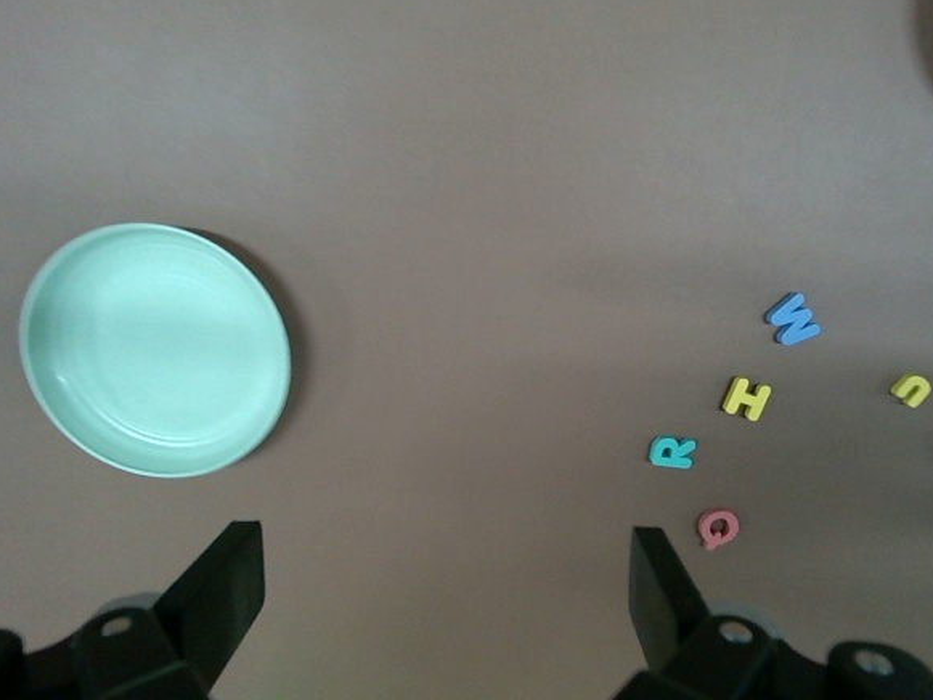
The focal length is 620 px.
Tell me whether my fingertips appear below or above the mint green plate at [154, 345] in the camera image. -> Below
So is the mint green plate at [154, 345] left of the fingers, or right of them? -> Left
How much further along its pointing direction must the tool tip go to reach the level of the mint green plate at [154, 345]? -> 32.4 cm
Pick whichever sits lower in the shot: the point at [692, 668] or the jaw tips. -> The point at [692, 668]
